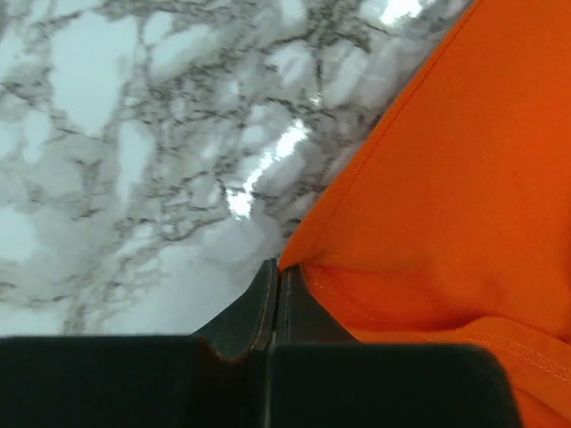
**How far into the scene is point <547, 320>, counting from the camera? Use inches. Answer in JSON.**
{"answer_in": 7.3}

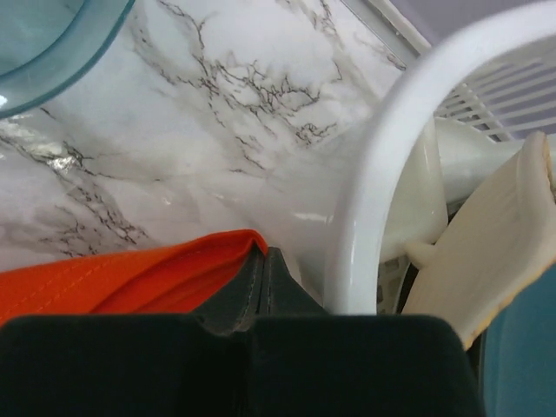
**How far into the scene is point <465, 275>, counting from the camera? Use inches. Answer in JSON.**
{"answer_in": 4.1}

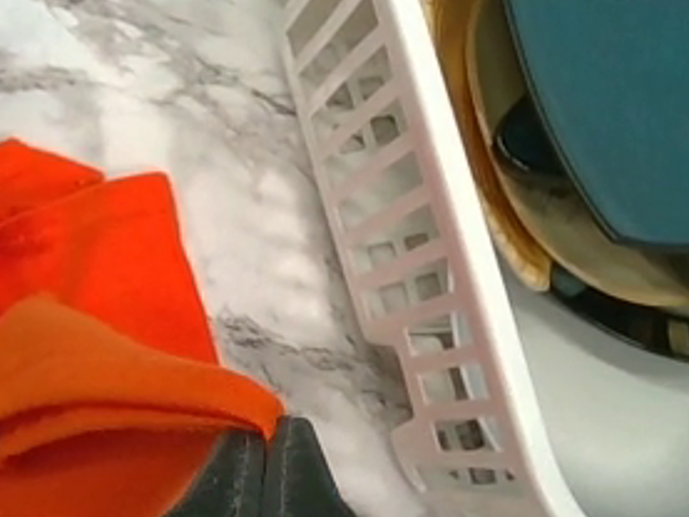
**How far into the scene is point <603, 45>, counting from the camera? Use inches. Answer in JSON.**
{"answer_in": 16.5}

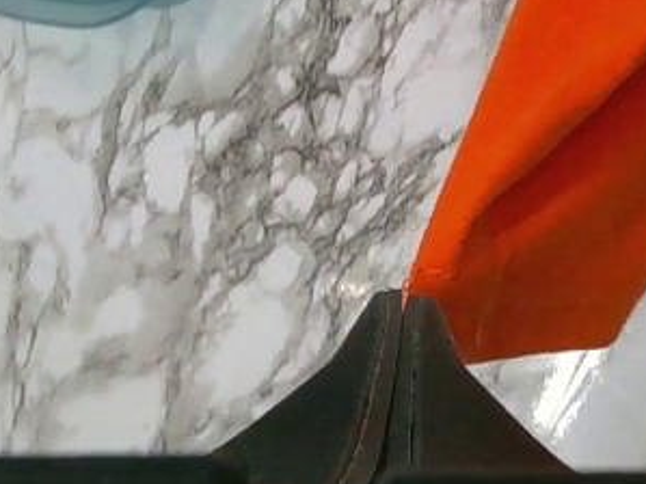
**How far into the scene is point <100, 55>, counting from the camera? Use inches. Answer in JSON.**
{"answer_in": 22.7}

